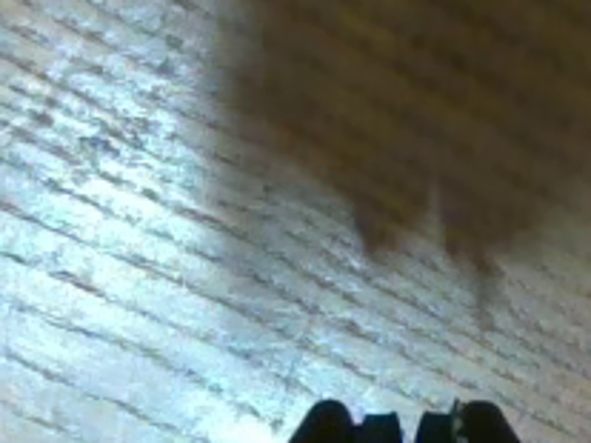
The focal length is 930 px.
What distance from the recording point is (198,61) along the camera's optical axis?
11.0 centimetres

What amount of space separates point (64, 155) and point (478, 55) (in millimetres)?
51

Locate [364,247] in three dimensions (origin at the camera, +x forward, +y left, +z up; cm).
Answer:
(11.7, -0.9, -0.3)

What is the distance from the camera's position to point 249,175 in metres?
0.12

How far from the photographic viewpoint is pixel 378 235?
11.6cm

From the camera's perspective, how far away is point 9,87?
0.11 meters

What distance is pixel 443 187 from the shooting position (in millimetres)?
113

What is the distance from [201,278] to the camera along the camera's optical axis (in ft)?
0.39

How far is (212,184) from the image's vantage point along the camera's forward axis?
0.379 ft

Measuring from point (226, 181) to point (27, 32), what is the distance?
29 millimetres

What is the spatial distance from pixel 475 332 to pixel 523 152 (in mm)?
25

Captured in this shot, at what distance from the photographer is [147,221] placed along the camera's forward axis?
0.387ft

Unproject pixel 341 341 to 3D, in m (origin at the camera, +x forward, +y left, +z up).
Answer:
(0.122, -0.006, -0.015)

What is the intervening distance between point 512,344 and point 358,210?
0.089 ft

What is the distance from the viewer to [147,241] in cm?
11.9

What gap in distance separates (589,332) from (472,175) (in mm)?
27

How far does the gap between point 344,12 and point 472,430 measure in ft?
0.16

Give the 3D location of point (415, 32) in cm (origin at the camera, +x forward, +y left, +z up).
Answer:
(10.7, -1.4, 2.2)
